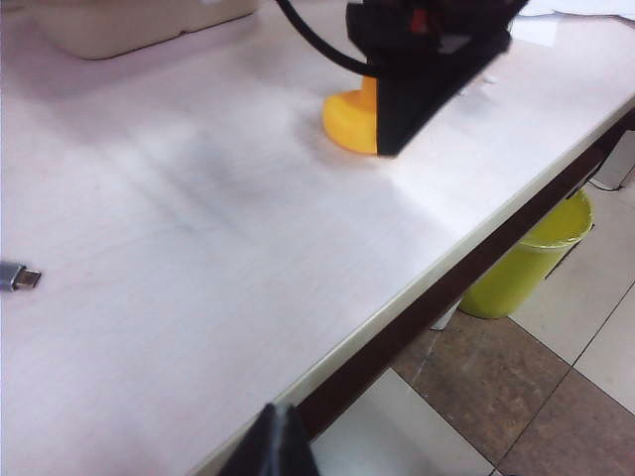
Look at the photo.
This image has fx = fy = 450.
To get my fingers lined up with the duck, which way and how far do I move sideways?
right: 0.020 m

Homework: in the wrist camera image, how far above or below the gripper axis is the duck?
up: 0.017 m

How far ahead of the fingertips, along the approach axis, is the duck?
0.179 m

